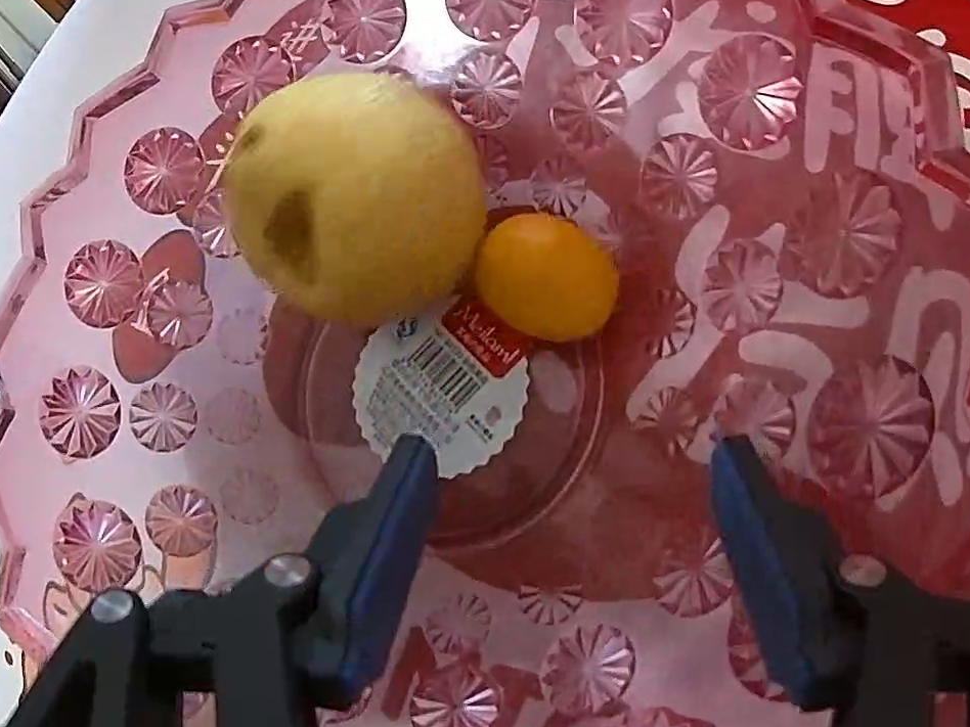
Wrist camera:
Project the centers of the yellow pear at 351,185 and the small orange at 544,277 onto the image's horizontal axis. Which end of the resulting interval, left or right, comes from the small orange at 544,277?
right

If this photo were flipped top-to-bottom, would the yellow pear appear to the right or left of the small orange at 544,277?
left

